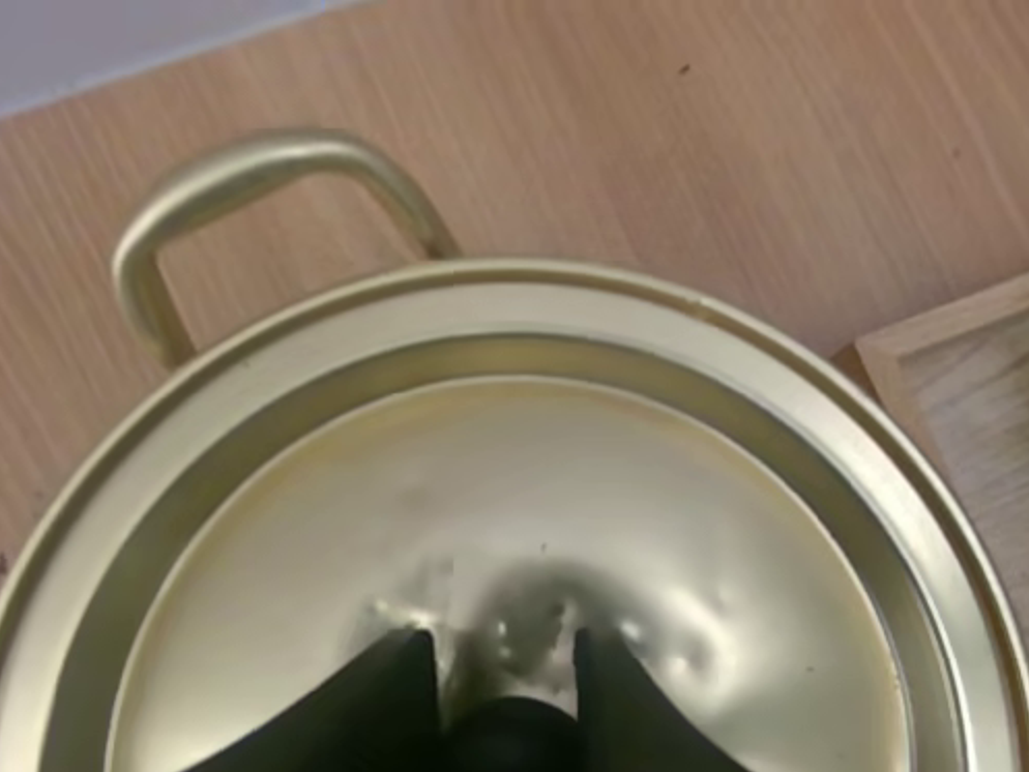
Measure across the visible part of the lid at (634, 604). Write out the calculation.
Actual size ≈ 16.2 cm
Edges: (38, 531), (1018, 652)
Size in pixels = √((1018 − 38)² + (652 − 531)²) = 987 px
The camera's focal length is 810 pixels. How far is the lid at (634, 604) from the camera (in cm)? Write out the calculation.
Distance = focal length × actual size ÷ size in pixels = 810 × 16.2 ÷ 987 = 13.3 cm
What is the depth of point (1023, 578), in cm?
20.4
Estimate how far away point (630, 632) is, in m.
0.139
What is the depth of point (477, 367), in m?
0.140
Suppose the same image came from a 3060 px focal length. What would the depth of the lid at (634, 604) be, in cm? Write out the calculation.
Distance = focal length × actual size ÷ size in pixels = 3060 × 16.2 ÷ 987 = 50.2 cm
